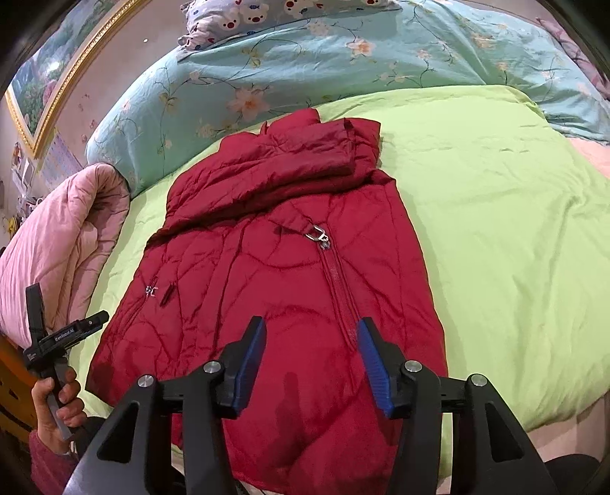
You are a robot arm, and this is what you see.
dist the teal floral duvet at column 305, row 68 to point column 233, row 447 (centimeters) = 69.5
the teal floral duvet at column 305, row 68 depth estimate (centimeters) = 43.7
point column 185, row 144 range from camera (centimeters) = 58.0
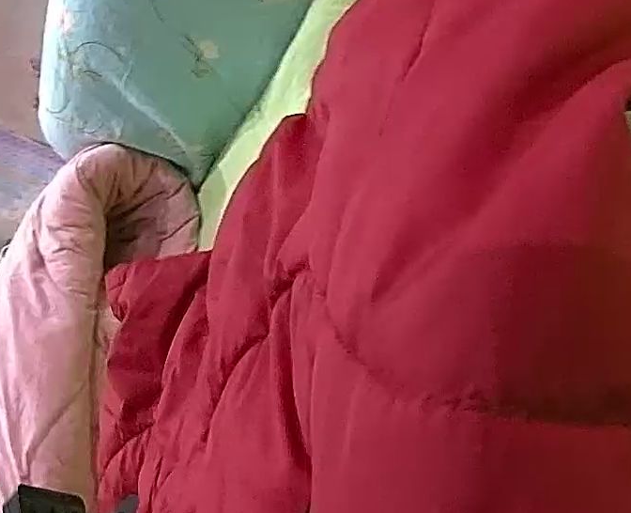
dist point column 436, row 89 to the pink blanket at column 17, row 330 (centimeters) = 84.5
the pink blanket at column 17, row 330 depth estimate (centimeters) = 78.1
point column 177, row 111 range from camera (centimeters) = 78.2
